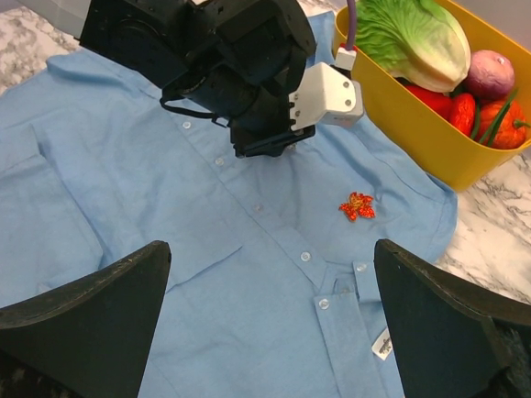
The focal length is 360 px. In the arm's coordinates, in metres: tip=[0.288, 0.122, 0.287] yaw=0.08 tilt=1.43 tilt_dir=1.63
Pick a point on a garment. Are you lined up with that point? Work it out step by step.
Garment: pixel (271, 321)
Going straight down, the gripper lands at: (255, 355)
Error right in the image ≈ 0.016 m
Error up in the image ≈ 0.035 m
Image right, in the arm's axes = (cos(yaw), sin(yaw)) = (cos(0.08), sin(0.08)) = (0.997, 0.080)
Image up, in the arm's axes = (-sin(yaw), cos(yaw)) = (-0.080, 0.997)
Move = error right × image right + error up × image up = 0.016 × (0.997, 0.080) + 0.035 × (-0.080, 0.997) = (0.013, 0.036) m
Goal = tip + move = (0.288, 0.122) + (0.013, 0.036) = (0.301, 0.158) m
Distance to move = √(0.013² + 0.036²) = 0.038 m
Lined up (within 0.02 m)? 0.038 ≥ 0.02, so no
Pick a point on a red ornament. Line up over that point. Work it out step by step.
Red ornament: pixel (359, 206)
Going straight down, the gripper lands at: (255, 355)
Error right in the image ≈ 0.130 m
Error up in the image ≈ 0.181 m
Image right, in the arm's axes = (cos(yaw), sin(yaw)) = (cos(0.08), sin(0.08)) = (0.997, 0.080)
Image up, in the arm's axes = (-sin(yaw), cos(yaw)) = (-0.080, 0.997)
Move = error right × image right + error up × image up = 0.130 × (0.997, 0.080) + 0.181 × (-0.080, 0.997) = (0.115, 0.191) m
Goal = tip + move = (0.288, 0.122) + (0.115, 0.191) = (0.403, 0.313) m
Distance to move = √(0.115² + 0.191²) = 0.223 m
Already lined up (within 0.02 m)? 0.223 ≥ 0.02, so no
